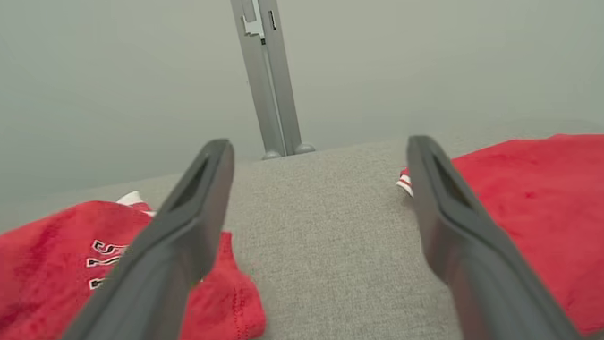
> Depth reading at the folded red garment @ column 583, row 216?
About 11.9 in.
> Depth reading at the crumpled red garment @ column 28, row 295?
About 9.7 in.
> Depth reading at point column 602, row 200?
About 12.2 in.
